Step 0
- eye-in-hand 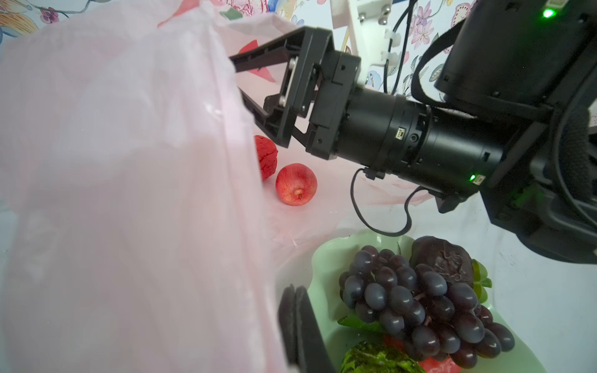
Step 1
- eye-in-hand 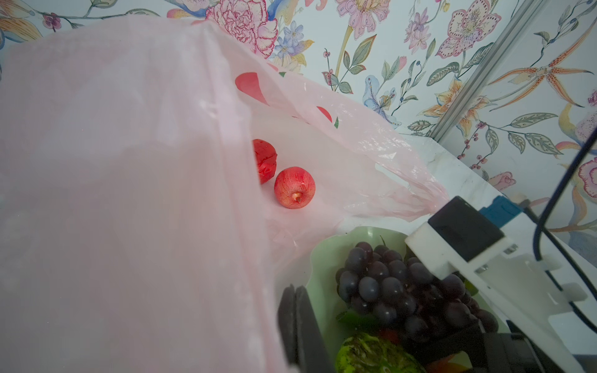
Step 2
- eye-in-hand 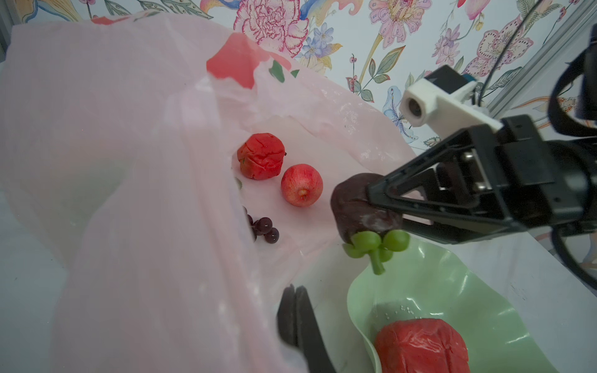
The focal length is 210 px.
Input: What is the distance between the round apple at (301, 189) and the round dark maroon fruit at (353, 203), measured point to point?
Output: roughly 14.2cm
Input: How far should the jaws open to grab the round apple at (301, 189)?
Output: roughly 6.1cm
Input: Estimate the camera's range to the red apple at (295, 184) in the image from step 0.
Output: roughly 29.9cm
